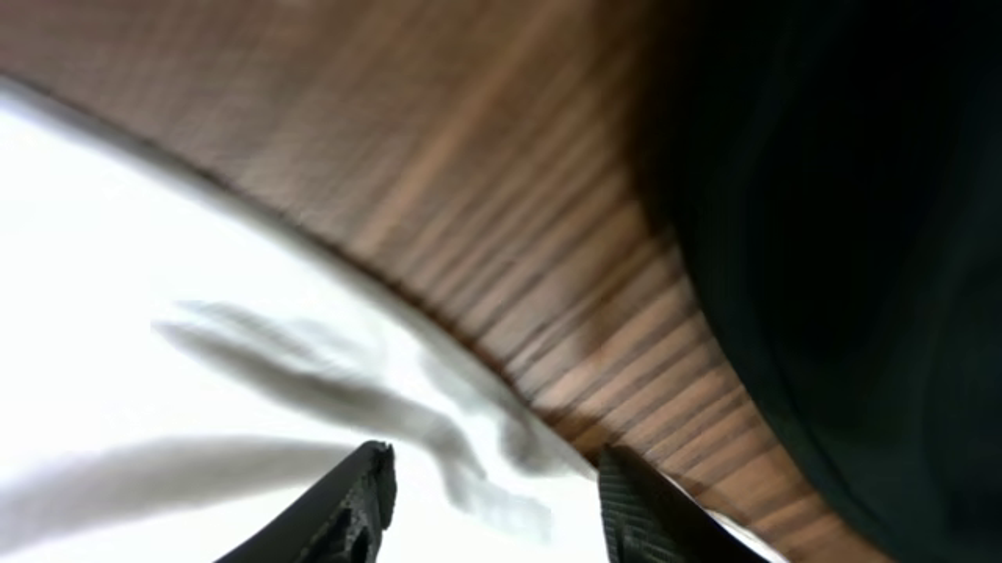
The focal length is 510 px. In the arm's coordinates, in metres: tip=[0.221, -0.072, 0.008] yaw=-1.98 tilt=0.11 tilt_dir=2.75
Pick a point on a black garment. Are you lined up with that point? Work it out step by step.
Black garment: at (833, 202)
Spot straight below the gripper: (496, 396)
Offset right in the picture ≈ 0.053 m
Offset up in the picture ≈ 0.048 m
Picture right, in the arm's axes = (cos(yaw), sin(yaw)) = (cos(-1.98), sin(-1.98)) = (-0.398, -0.917)
Picture up, in the arm's axes = (-sin(yaw), cos(yaw)) = (0.917, -0.398)
Move = offset right · picture right + offset up · picture up = 0.053 · (-0.398, -0.917) + 0.048 · (0.917, -0.398) = (0.023, -0.068) m
New position = tip + move = (0.221, -0.072) + (0.023, -0.068) = (0.244, -0.140) m
Distance to move = √(0.023² + (-0.068)²) = 0.072 m
Lined up (within 0.02 m)? 0.072 ≥ 0.02, so no
